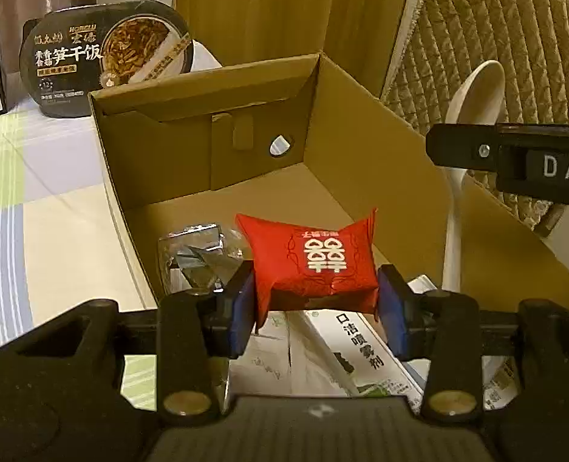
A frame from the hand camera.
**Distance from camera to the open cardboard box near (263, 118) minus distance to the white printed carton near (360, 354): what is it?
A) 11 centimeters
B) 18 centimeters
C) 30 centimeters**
A

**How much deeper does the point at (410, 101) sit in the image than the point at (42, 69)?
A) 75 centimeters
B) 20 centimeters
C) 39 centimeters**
C

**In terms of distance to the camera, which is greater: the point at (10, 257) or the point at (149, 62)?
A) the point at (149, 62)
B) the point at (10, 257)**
A

